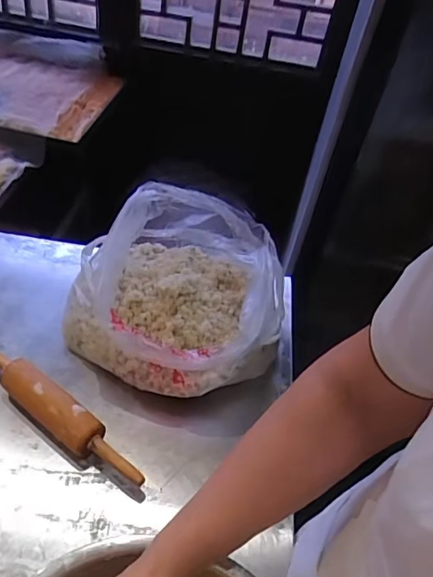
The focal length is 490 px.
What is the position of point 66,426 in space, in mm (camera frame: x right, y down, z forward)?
(-199, 183, 617)

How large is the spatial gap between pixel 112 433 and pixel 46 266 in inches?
15.23

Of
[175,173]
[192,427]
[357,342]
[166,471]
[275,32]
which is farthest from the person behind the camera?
[175,173]

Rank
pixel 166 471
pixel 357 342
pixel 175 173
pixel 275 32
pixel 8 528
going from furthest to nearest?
pixel 175 173, pixel 275 32, pixel 166 471, pixel 8 528, pixel 357 342

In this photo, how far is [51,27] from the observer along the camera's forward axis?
146.0 cm

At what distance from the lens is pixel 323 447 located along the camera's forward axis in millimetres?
395

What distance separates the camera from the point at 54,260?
93.1cm

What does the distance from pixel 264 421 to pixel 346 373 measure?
0.262ft

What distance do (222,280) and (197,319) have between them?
9.7cm

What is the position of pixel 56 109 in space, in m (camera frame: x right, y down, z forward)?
(-0.434, -0.477, 1.349)

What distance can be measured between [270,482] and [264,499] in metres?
0.02

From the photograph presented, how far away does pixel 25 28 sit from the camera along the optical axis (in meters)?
1.45

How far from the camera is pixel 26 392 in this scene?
0.65 metres

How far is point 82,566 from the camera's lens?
0.46 metres

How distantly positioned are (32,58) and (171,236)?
91.5cm

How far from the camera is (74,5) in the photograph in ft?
4.76

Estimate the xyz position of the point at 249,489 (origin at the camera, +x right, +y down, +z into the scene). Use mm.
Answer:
(28, 169, 398)

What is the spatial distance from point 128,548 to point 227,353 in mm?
275

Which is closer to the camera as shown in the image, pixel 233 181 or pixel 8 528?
pixel 8 528

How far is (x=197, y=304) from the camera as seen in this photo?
750 mm

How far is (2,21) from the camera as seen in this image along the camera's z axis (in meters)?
1.48

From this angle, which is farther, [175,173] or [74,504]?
[175,173]

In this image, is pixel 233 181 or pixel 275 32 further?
pixel 233 181
